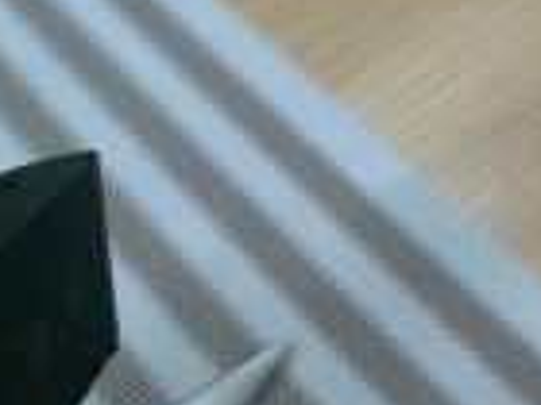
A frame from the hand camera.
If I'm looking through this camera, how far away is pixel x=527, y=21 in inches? about 9.8 inches
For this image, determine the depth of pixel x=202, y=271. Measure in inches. about 8.2 inches
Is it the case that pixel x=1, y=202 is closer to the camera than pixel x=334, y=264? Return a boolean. true
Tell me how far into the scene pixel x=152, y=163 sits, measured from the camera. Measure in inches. about 8.9 inches
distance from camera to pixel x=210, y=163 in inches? about 8.9 inches
